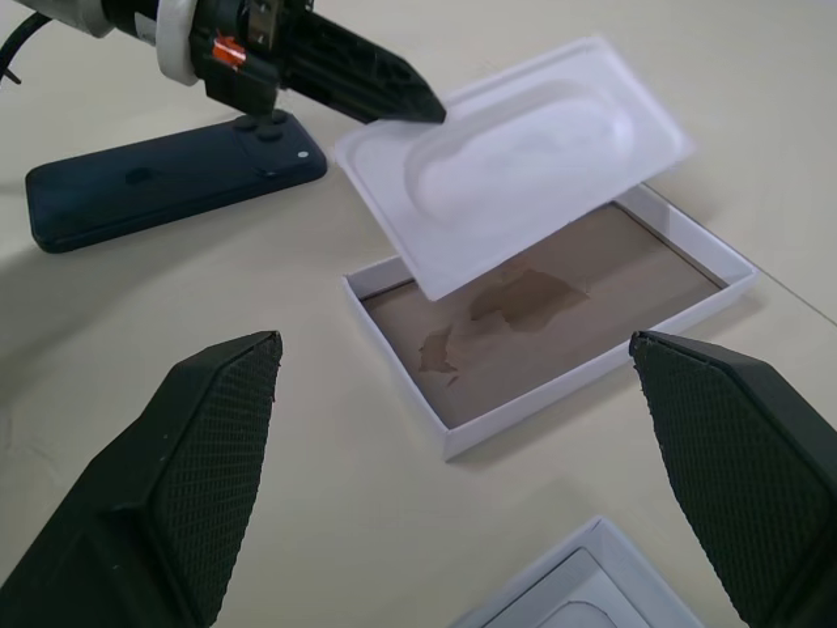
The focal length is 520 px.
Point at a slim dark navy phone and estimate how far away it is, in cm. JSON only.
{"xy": [88, 199], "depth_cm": 28.3}
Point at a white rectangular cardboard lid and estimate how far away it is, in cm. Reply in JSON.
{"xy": [542, 143], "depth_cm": 23.7}
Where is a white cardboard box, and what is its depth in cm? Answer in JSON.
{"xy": [641, 202], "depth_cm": 26.9}
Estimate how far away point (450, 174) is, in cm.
22.7
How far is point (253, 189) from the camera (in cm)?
29.1
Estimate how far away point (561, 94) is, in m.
0.245
